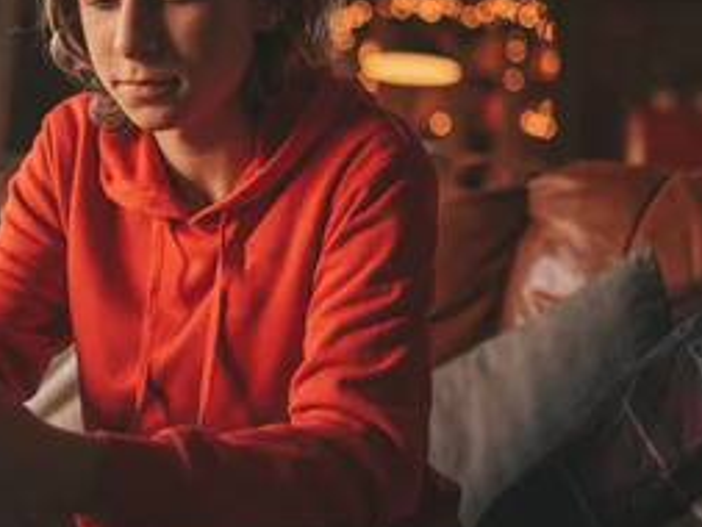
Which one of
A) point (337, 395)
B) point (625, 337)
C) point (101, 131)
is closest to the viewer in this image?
point (337, 395)

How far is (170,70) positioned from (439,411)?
770 millimetres

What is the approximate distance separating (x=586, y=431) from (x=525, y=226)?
0.71 m

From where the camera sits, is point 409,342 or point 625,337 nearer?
point 409,342

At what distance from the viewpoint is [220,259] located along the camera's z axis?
1.55 metres

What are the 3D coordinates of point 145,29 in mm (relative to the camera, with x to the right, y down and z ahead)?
(-177, -203, 1437)

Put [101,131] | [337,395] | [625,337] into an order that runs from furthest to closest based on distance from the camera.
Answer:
[625,337] > [101,131] > [337,395]

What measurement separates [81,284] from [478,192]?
1.03 m

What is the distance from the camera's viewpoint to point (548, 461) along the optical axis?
1812 mm

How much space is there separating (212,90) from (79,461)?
0.42 metres

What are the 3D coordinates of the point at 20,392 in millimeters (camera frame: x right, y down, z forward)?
(-330, 130, 1658)

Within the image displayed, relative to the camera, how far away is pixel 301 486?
50.1 inches

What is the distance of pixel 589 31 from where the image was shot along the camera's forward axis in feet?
41.8

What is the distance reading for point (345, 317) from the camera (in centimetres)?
141

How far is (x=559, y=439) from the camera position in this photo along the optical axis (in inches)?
75.6

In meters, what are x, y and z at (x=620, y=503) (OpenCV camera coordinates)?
(0.27, 0.24, 1.73)

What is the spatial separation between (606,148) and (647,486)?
11.3 metres

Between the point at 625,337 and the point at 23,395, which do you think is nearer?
the point at 23,395

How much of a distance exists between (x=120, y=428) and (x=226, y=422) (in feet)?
0.41

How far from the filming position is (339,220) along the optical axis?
1494 millimetres

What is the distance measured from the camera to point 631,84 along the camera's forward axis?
13.4 metres

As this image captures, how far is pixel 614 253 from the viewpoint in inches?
92.8

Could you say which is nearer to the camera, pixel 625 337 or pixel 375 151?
pixel 375 151
